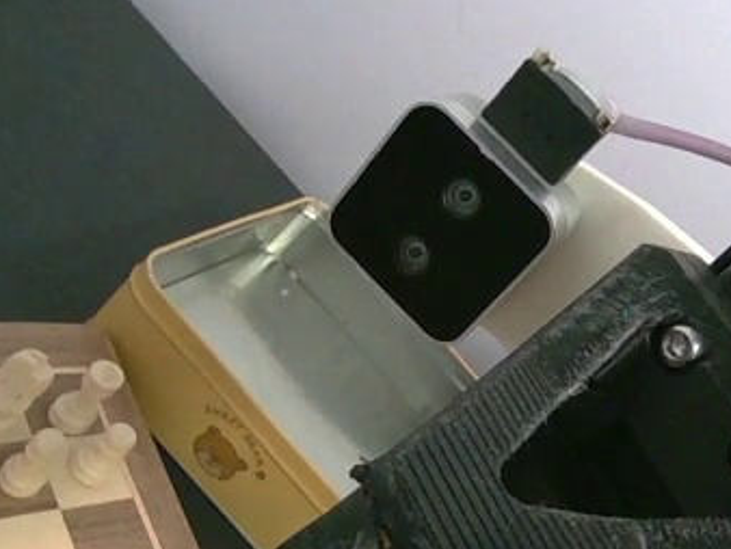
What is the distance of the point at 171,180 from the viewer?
0.562 m

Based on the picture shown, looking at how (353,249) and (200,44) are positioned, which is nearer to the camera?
(353,249)

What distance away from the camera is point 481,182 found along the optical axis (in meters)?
0.176

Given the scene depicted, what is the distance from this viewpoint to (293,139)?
71.1cm

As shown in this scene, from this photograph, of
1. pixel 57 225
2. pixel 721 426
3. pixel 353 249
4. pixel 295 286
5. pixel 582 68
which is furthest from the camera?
pixel 582 68

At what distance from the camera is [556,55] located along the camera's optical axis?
610 mm

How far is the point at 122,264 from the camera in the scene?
0.478 m

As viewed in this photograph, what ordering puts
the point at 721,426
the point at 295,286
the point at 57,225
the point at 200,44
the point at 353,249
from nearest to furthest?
the point at 721,426 → the point at 353,249 → the point at 57,225 → the point at 295,286 → the point at 200,44

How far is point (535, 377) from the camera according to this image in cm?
11.1

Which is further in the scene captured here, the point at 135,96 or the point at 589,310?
the point at 135,96

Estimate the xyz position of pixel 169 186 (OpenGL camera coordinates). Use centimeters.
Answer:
(-11.9, 5.4, -55.5)

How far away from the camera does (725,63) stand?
56.4 cm

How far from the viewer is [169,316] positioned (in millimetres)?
391

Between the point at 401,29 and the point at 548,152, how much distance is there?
0.504 metres

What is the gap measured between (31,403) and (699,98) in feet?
1.519

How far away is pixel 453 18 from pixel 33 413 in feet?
1.392

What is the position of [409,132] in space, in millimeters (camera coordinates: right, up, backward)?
(10, 30, -181)

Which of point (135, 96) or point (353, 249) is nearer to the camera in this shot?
point (353, 249)

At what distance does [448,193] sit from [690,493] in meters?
0.082

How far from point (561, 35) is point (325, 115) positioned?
0.199 metres

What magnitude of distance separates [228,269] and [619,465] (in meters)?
0.405

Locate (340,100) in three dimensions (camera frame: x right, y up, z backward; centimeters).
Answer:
(-1.8, 13.7, -68.7)

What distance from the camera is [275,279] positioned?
1.842 ft
